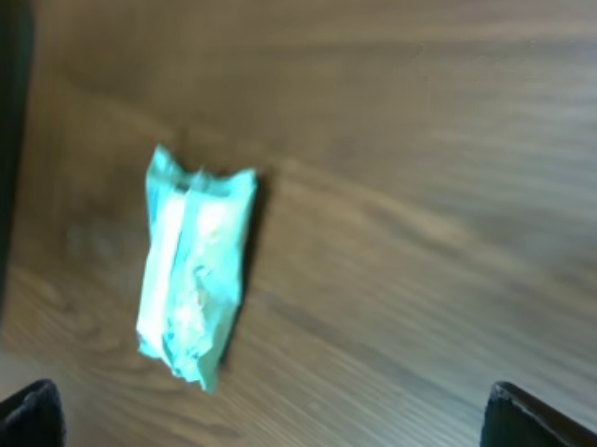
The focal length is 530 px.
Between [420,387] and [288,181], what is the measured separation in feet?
0.394

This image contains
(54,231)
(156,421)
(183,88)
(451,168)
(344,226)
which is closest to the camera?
(451,168)

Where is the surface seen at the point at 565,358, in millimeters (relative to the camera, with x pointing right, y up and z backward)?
(104, -53, -211)

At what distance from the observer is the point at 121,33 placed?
1.144ft

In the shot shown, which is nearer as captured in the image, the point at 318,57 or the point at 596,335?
the point at 596,335

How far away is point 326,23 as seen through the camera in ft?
0.852

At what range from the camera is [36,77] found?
413 mm

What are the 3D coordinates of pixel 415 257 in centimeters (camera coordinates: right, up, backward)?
(5.3, -1.5, -24.2)

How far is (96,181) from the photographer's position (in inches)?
14.75

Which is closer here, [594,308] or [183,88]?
[594,308]

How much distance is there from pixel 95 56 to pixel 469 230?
28.6 centimetres

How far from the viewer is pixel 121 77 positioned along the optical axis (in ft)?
1.154

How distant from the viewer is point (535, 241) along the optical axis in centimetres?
21.4

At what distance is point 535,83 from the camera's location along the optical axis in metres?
0.209

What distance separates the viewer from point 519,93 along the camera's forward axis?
8.39 inches

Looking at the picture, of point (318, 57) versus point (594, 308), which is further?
point (318, 57)

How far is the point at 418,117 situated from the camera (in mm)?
237

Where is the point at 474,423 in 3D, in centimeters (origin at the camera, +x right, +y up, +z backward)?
(7.6, -8.7, -23.3)

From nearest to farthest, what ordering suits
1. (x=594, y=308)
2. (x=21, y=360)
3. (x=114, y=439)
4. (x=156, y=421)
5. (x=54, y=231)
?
1. (x=594, y=308)
2. (x=156, y=421)
3. (x=114, y=439)
4. (x=54, y=231)
5. (x=21, y=360)

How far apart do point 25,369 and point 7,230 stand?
126mm

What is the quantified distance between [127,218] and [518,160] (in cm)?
25.1

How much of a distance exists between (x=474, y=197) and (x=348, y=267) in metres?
0.069

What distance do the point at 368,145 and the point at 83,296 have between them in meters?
0.260
